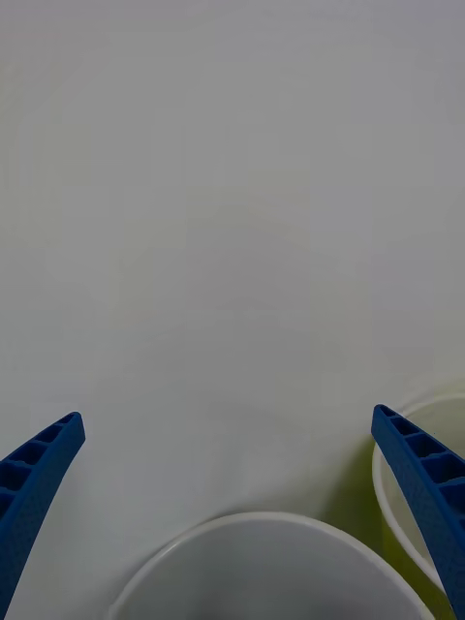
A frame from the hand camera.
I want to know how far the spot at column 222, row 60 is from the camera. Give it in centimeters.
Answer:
Depth: 23.5 cm.
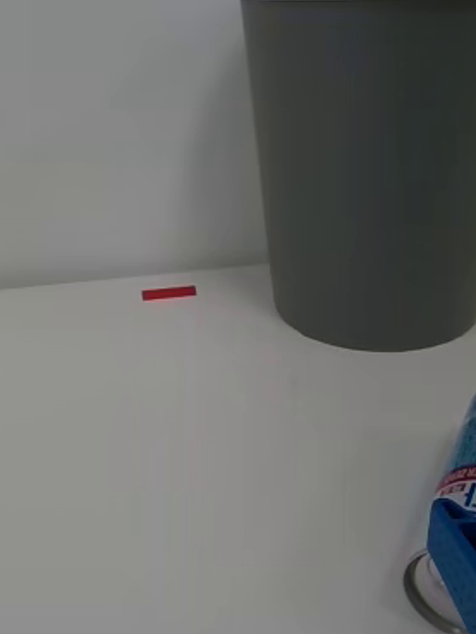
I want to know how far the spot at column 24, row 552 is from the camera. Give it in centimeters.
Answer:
Depth: 31.9 cm.
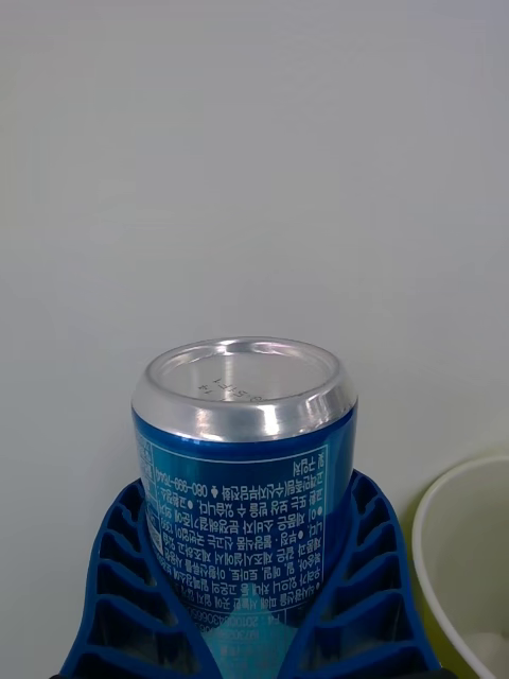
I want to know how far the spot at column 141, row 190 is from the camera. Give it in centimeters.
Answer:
Depth: 19.3 cm.
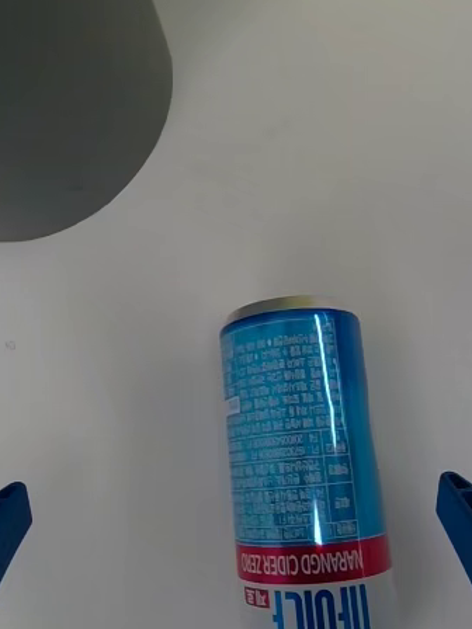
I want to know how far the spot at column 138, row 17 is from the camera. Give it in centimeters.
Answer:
Depth: 23.3 cm.
